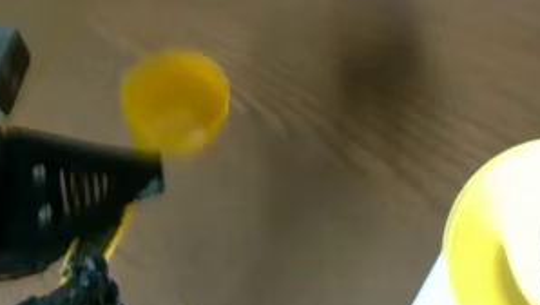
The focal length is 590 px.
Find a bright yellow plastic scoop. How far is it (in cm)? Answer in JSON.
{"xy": [176, 86], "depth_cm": 36.8}
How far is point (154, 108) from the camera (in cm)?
35.8
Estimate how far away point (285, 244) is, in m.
0.49
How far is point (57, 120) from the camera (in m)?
0.79
